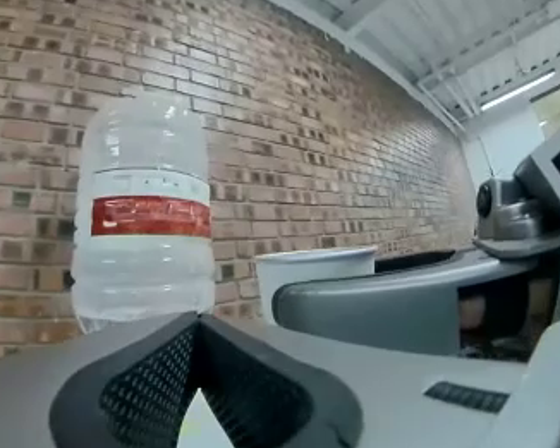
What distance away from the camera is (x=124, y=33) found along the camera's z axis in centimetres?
59.8

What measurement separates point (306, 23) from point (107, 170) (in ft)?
5.605

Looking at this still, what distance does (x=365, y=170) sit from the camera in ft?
4.605

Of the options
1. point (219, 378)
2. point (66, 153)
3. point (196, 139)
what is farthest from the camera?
point (66, 153)

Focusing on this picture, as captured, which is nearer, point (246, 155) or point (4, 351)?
point (4, 351)

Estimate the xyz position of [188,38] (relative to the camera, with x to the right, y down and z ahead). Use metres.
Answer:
(-0.309, -0.693, 0.771)

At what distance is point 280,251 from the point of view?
899mm

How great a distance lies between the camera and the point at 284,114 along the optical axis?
104.3 cm

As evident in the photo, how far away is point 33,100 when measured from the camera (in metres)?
0.408

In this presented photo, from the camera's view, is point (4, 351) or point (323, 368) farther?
point (4, 351)

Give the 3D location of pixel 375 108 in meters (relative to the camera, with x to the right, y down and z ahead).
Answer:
(0.695, -0.766, 1.732)

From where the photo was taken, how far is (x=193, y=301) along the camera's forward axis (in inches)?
14.30

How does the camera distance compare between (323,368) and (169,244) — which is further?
(169,244)

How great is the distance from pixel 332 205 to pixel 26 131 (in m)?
1.110

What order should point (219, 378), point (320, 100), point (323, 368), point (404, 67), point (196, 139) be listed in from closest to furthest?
point (323, 368) → point (219, 378) → point (196, 139) → point (320, 100) → point (404, 67)

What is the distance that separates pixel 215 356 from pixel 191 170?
34.1 cm

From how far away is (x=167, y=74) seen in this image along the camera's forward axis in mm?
693

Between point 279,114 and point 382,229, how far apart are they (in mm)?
815

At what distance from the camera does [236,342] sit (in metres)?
0.088

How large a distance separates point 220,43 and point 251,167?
0.550 m

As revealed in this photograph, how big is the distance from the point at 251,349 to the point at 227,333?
15 mm

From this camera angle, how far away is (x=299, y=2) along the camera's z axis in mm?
1438

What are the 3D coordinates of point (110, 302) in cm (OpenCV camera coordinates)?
(-21.5, 11.5, 29.5)
